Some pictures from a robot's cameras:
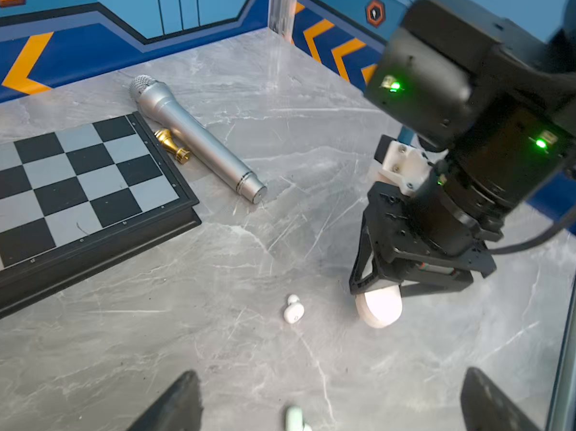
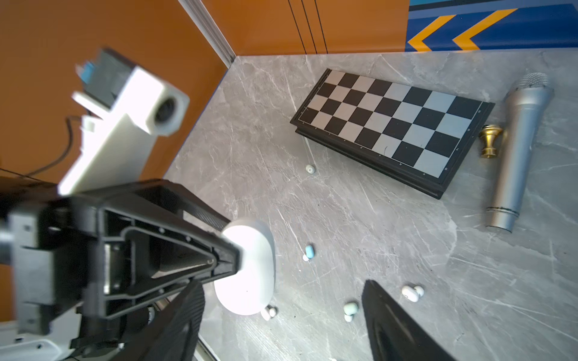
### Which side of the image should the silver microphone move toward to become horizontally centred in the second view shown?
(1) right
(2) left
2

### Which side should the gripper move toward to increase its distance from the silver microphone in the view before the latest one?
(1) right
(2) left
1

